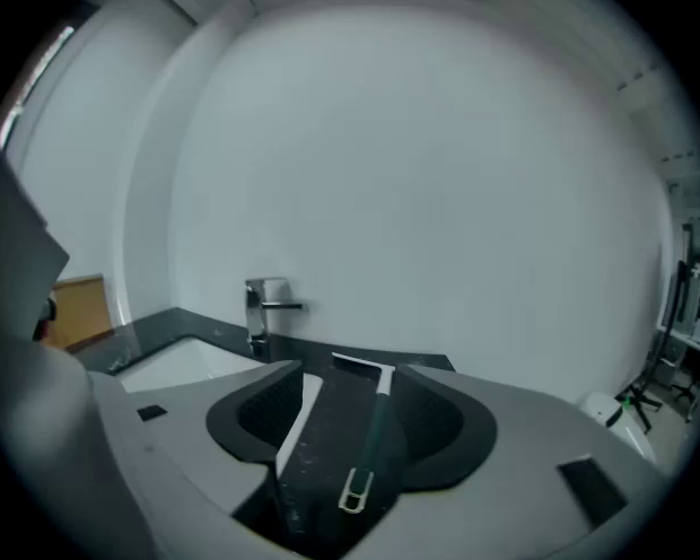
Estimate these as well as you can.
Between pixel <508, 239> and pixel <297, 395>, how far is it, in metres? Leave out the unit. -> 0.455
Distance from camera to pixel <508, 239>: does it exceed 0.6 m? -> no
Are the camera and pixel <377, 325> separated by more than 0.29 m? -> yes
